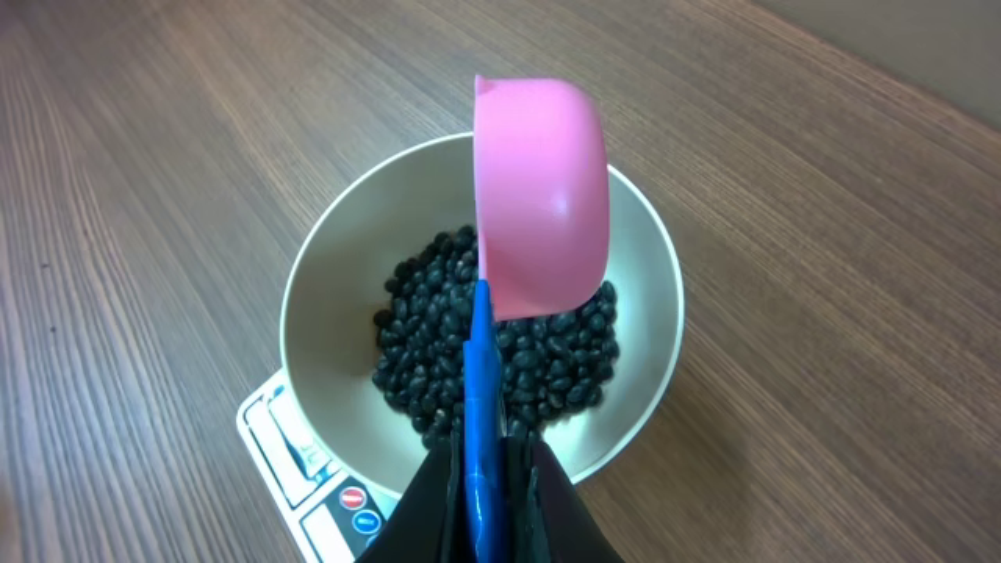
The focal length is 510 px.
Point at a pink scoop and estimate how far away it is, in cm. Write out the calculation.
Position in the image: (540, 161)
Endpoints: (475, 199), (606, 192)
Apparent size = √((606 − 475)² + (199 − 192)²) = 131 px
Real size ≈ 3.3 cm
Depth = focal length × real size ÷ apparent size = 510 × 3.3 ÷ 131 = 12.8 cm
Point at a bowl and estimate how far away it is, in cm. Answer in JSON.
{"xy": [409, 202], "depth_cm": 26.2}
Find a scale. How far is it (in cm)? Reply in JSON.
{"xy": [335, 513], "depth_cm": 26.2}
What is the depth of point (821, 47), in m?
0.361
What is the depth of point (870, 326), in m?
0.276
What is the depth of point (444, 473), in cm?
7.7
